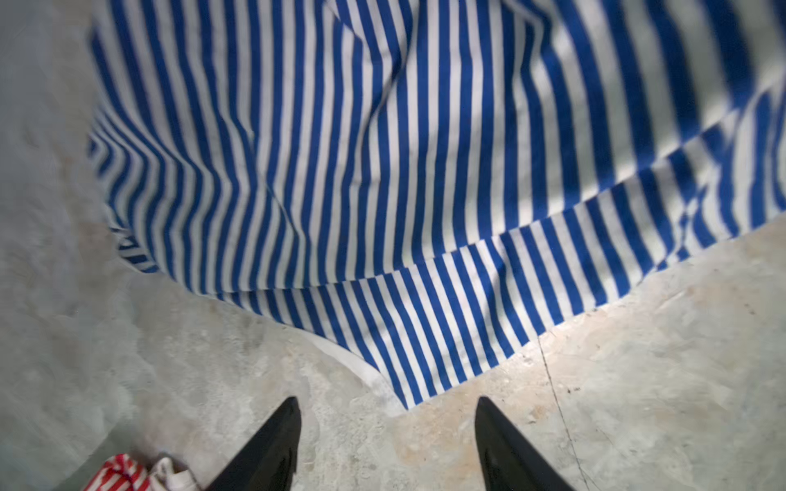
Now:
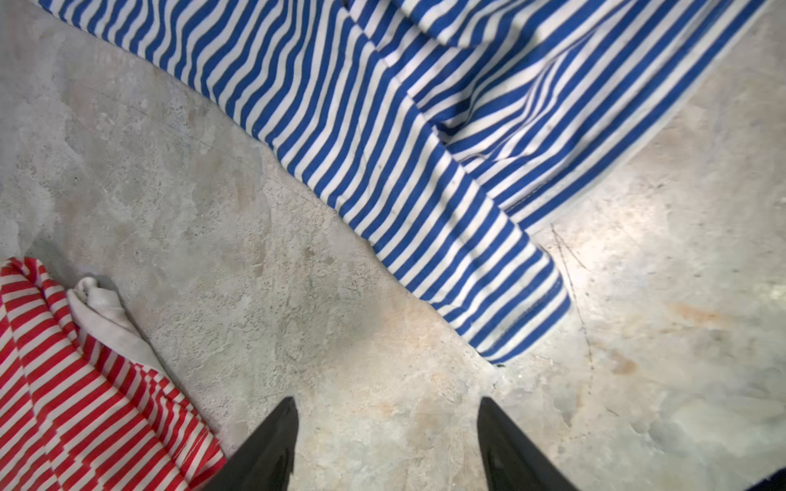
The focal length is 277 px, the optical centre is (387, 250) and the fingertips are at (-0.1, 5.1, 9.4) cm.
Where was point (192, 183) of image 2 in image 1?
[249, 397]
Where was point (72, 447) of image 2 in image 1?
out of view
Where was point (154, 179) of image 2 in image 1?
[216, 390]
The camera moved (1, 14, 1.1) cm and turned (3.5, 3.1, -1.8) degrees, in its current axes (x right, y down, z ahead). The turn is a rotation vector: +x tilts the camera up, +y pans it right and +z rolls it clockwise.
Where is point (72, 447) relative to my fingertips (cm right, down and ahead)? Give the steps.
In image 1: out of view, so can't triangulate
Estimated depth ≈ 16.2 cm
Right of the camera ≈ -18.7 cm
Down from the camera ≈ 10.8 cm
From the fingertips = (right, down, depth) − fingertips = (-18.7, 10.8, 16.2) − (-0.1, 5.1, 9.4) = (-18.6, 5.7, 6.8) cm
Would closing now pinch that exact spot? no
